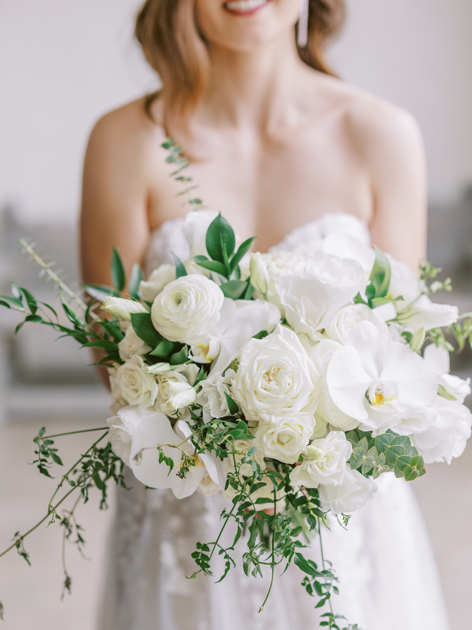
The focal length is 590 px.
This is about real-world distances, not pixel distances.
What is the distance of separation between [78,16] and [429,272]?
3447 millimetres

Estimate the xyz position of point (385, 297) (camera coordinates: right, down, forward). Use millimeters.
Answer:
(182, -22, 710)

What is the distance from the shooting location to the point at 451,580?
229cm

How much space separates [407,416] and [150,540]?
0.68 metres

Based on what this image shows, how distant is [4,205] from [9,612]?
2528 millimetres

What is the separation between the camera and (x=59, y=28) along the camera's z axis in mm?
3539

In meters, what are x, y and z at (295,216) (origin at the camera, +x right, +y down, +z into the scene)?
(0.12, -0.20, 1.21)

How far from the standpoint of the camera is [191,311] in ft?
2.05

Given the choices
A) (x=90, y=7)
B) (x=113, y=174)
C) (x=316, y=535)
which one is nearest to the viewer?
(x=316, y=535)

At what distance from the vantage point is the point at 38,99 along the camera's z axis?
366 cm

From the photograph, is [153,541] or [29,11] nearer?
[153,541]

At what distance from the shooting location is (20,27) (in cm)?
358

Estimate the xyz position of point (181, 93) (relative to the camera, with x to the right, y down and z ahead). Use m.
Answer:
(-0.12, -0.47, 1.24)

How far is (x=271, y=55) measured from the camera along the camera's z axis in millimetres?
1253

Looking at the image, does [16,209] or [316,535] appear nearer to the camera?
[316,535]

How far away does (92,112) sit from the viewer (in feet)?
12.1

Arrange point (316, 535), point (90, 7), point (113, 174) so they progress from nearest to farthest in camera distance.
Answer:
1. point (316, 535)
2. point (113, 174)
3. point (90, 7)

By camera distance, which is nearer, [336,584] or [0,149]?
[336,584]

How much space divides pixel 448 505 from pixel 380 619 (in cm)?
190

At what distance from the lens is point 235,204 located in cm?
122

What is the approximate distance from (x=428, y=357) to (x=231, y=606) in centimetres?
61

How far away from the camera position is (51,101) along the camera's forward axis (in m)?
3.66

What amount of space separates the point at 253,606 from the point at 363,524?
25cm
